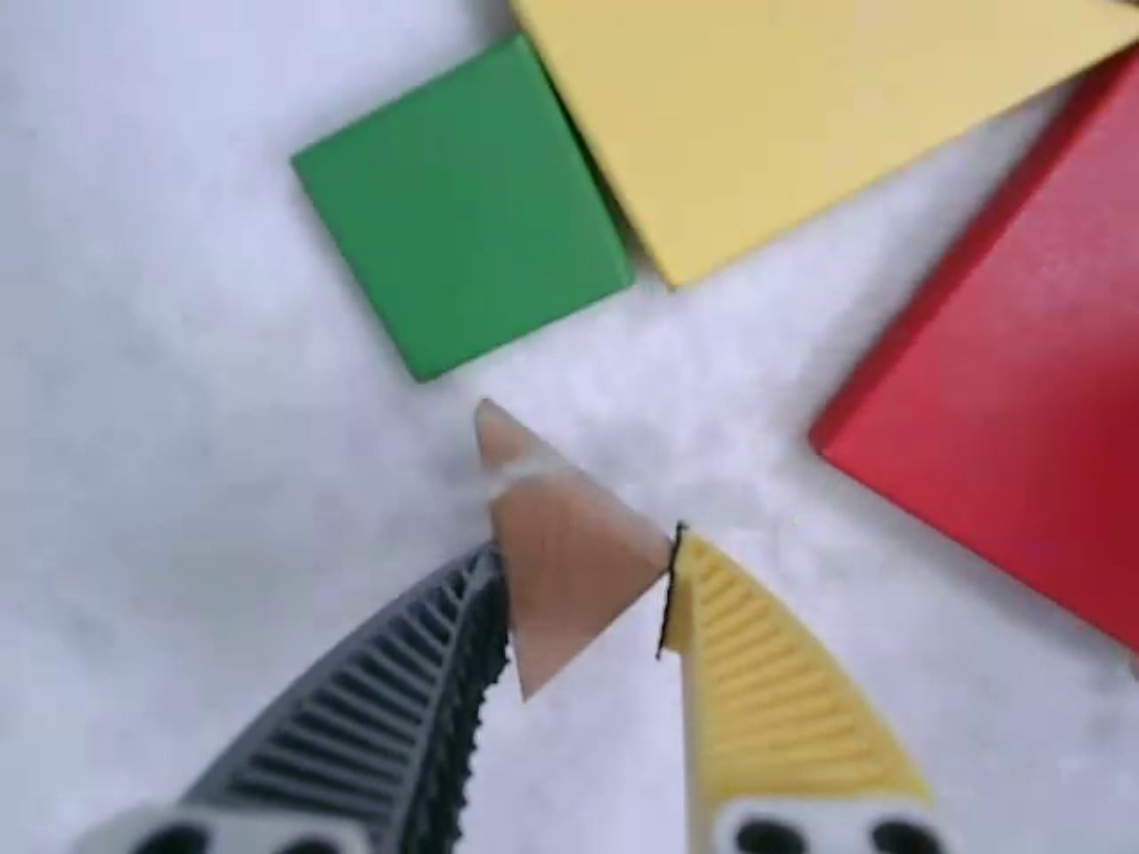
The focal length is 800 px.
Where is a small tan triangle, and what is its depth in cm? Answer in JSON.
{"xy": [582, 555], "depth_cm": 11.5}
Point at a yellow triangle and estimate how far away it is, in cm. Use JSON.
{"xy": [734, 116], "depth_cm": 10.6}
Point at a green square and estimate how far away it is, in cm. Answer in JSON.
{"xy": [456, 196], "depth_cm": 10.9}
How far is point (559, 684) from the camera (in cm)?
14.6
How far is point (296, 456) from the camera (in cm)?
13.2
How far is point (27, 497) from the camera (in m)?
0.136
